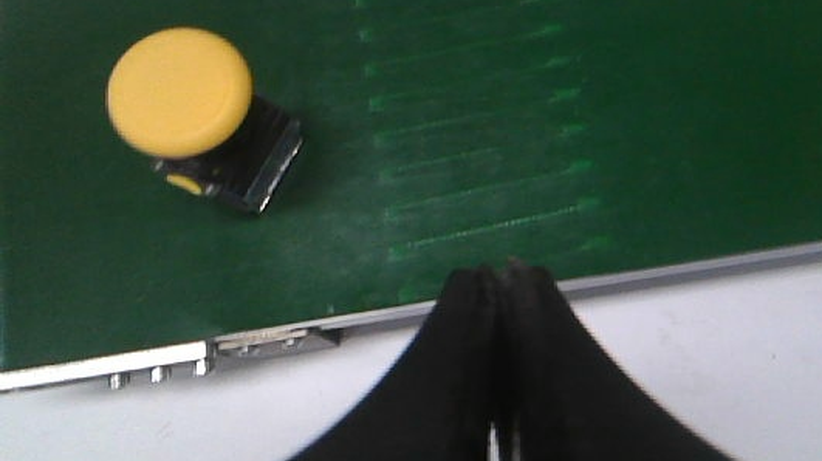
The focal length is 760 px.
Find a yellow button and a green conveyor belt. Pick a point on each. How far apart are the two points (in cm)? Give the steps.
Yellow button: pixel (180, 82), depth ≈ 22.1 cm
Green conveyor belt: pixel (641, 93), depth ≈ 29.7 cm
Offset in the image plane ≈ 14.8 cm
Depth offset = 29.7 - 22.1 = 7.6 cm
Straight-line distance = √(offset in the image plane² + depth offset²) = √(14.8² + 7.6²) = 16.6 cm
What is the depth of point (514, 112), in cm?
29.2
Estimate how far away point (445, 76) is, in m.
0.295
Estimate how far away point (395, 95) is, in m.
0.292
